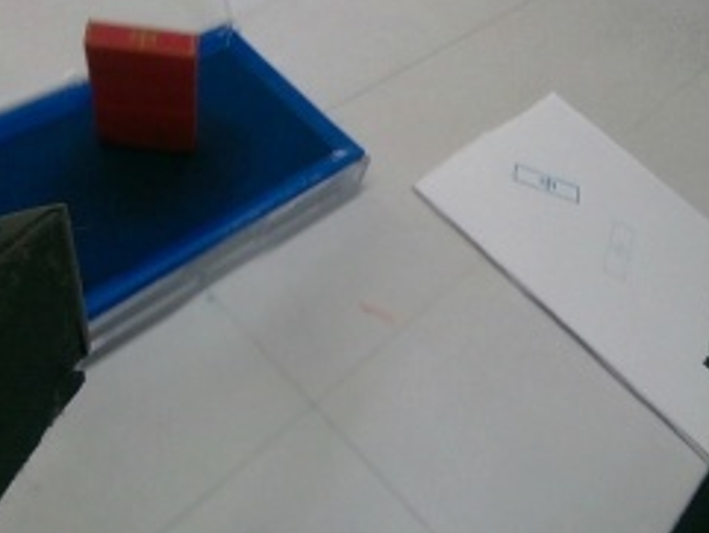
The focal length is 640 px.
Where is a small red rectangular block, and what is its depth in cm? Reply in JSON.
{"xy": [142, 86], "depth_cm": 20.0}
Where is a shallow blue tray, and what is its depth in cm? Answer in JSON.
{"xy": [10, 175], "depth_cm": 20.6}
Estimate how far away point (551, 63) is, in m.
0.326
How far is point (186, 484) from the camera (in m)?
0.182
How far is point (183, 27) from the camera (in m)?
0.281
